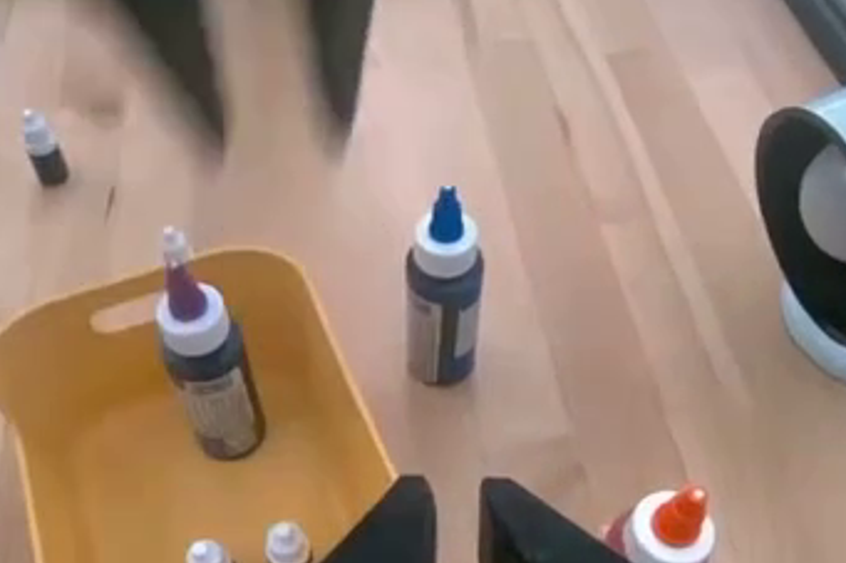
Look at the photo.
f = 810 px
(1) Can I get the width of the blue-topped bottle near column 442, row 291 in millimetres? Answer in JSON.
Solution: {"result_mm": 33}
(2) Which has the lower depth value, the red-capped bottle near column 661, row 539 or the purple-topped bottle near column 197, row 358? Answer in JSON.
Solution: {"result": "red-capped bottle"}
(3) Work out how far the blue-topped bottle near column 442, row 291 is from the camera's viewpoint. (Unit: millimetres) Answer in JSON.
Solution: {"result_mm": 354}
